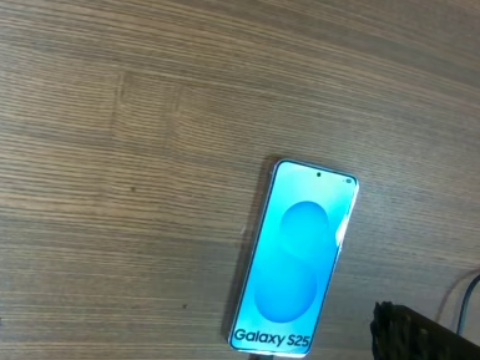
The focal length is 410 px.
Actual length of the phone, please. [cm] Just the number.
14.6
